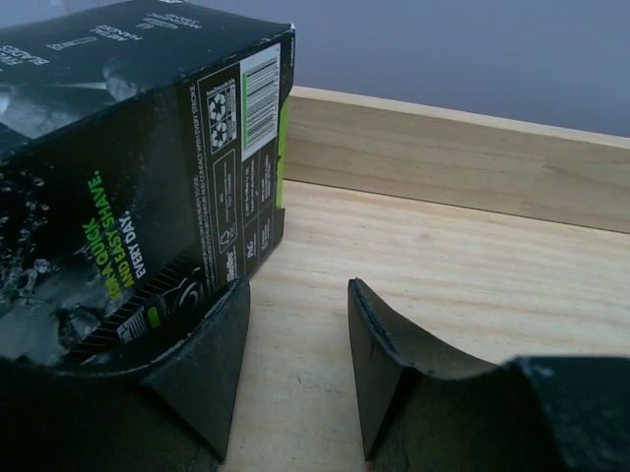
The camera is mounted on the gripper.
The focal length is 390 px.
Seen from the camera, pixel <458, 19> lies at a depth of 8.2 inches.
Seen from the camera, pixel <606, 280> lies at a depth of 7.7 inches.
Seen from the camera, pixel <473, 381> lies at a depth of 1.6 inches.
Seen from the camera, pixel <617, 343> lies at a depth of 6.6 inches.
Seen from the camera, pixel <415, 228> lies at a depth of 8.2 inches.
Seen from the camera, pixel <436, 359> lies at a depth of 2.9 inches.
